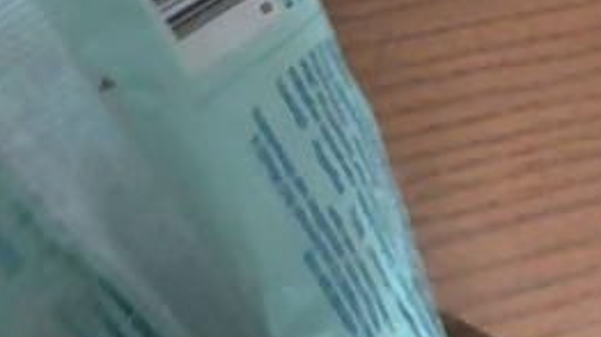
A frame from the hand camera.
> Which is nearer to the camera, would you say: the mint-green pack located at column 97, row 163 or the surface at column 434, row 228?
The mint-green pack located at column 97, row 163.
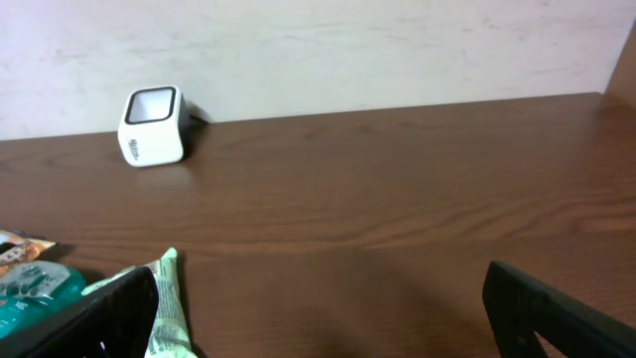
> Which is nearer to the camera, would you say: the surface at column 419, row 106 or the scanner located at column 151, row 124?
The scanner located at column 151, row 124.
